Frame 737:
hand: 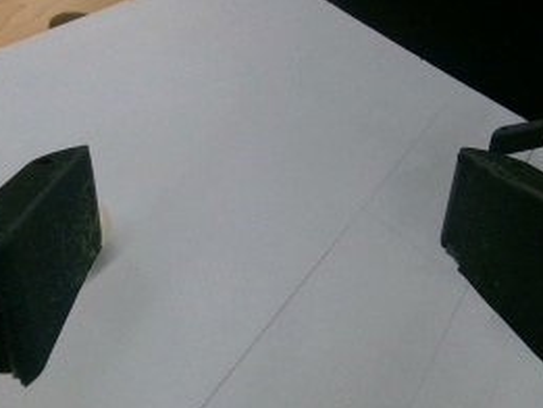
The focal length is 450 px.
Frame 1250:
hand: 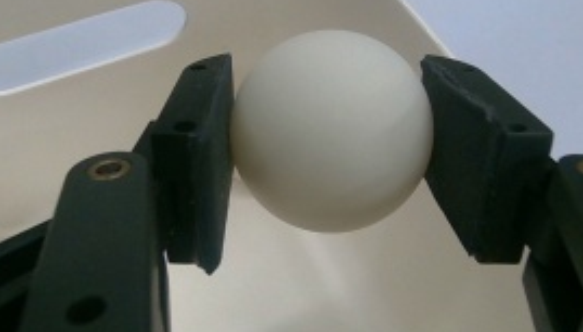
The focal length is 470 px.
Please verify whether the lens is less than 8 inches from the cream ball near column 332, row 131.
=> Yes.
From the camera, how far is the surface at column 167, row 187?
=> Approximately 3.3 inches.
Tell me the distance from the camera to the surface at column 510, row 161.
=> Approximately 3.2 inches.
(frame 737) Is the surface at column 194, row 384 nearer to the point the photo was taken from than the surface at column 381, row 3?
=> Yes.
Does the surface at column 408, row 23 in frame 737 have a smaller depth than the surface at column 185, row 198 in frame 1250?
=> No.
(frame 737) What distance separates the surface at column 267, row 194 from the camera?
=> Approximately 13.2 inches.
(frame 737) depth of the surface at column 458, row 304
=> Approximately 12.7 inches.
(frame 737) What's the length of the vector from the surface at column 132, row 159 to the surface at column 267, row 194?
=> Approximately 4.0 inches.
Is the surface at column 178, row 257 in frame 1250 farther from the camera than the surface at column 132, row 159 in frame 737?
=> No.
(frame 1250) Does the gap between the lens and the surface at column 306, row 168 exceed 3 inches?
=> Yes.
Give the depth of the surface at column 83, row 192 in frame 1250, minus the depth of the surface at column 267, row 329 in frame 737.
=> -7.7 inches.
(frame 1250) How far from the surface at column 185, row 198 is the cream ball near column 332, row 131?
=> Approximately 1.3 inches.
